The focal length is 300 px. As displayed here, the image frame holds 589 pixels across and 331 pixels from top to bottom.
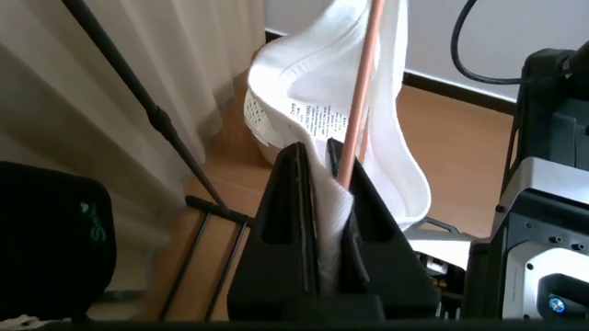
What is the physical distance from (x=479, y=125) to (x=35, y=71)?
1.725 metres

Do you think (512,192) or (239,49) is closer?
(512,192)

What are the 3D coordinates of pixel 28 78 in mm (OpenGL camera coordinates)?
(-428, 142, -487)

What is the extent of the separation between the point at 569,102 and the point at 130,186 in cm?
101.7

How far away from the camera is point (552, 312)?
1.184 feet

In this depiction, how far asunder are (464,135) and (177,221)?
143.3cm

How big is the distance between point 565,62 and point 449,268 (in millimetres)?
765

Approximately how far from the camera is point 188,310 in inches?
45.49

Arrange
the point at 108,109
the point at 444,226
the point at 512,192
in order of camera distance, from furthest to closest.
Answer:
the point at 444,226
the point at 108,109
the point at 512,192

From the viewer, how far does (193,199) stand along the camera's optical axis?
1.300 metres

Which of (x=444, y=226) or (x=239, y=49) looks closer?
(x=444, y=226)

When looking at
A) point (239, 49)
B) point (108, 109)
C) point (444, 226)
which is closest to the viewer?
point (108, 109)

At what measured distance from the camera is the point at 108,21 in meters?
0.603

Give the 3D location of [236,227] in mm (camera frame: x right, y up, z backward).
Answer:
(-231, -265, -1277)

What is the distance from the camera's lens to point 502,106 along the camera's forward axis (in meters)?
1.507

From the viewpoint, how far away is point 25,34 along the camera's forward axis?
0.458 m

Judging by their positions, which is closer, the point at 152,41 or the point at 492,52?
the point at 152,41

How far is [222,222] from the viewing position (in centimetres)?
129.0

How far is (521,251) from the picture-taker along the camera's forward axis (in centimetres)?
39.7

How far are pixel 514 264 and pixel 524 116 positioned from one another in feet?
0.764

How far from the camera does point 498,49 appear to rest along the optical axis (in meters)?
1.261

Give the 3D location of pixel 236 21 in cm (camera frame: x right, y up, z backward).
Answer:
(-23.0, 60.5, -125.1)

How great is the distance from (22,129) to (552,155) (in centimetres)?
85.7
